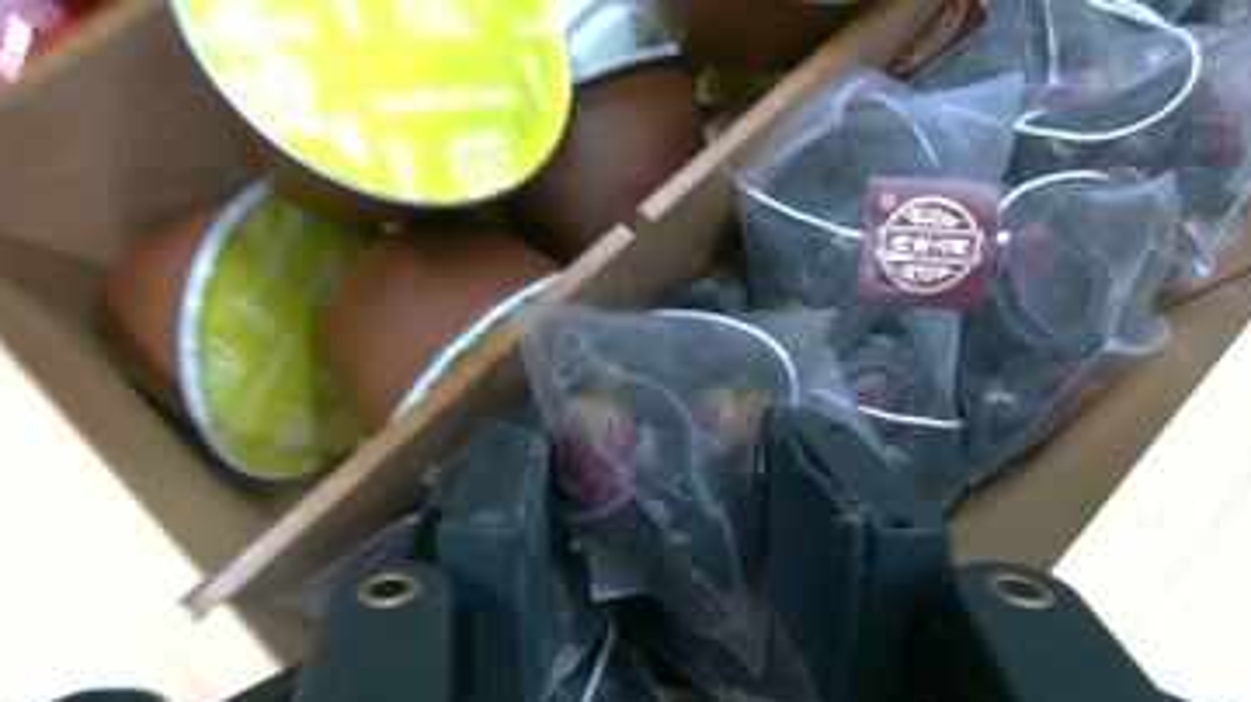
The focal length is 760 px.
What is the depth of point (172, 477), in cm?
10.6
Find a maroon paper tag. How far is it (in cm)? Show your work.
Pixel: (933, 241)
Endpoints: (863, 238), (994, 247)
Span in pixels = √((994 - 863)² + (247 - 238)²) = 131 px
Actual span ≈ 2.1 cm
Depth = focal length · actual span / span in pixels = 760 · 2.1 / 131 = 12.2 cm
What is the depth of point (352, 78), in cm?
9.5
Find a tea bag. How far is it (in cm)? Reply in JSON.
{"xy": [658, 470], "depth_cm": 8.7}
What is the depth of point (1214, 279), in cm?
12.2
